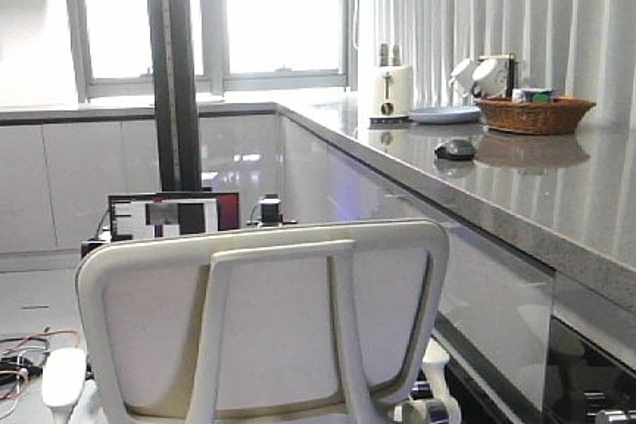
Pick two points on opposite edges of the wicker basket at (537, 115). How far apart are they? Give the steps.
Actual size ≈ 24.3 cm
Opposite edges: (483, 117), (583, 115)
Apparent size = √((583 − 483)² + (117 − 115)²) = 100 px
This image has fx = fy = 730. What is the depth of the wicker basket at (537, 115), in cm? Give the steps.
Depth = focal length × actual size / apparent size = 730 × 24.3 / 100 = 177.4 cm
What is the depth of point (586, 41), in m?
1.95
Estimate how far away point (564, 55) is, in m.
2.06
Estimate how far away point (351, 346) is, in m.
0.84
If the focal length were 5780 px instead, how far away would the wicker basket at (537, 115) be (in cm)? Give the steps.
Depth = focal length × actual size / apparent size = 5780 × 24.3 / 100 = 1404.5 cm
